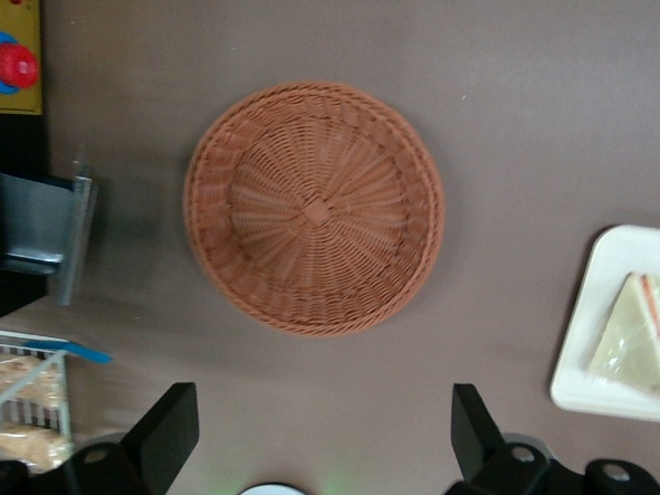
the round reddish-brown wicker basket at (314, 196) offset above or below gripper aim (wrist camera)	58 millimetres up.
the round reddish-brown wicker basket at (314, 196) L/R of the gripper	Left.
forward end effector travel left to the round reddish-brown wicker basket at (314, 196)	369 millimetres.
